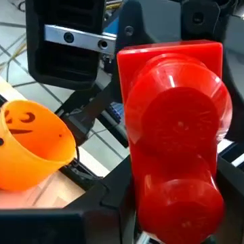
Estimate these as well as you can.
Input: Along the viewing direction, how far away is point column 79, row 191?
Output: 25.6 inches
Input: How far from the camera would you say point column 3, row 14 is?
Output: 145.3 inches
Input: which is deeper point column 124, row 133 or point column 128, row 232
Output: point column 124, row 133
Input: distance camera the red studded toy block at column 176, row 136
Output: 2.4 inches
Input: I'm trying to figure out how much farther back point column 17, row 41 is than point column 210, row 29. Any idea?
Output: 128.6 inches
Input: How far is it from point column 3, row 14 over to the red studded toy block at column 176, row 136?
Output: 174.1 inches
